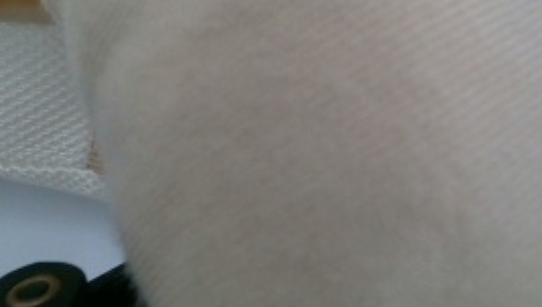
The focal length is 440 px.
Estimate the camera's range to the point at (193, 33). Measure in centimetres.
6.1 centimetres.

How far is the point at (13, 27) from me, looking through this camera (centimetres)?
18.4 centimetres.

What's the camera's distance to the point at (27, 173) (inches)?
7.6 inches.

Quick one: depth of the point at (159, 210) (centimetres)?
6.3 centimetres.

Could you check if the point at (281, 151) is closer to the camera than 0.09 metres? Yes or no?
Yes.

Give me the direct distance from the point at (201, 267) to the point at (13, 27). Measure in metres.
0.171 metres.

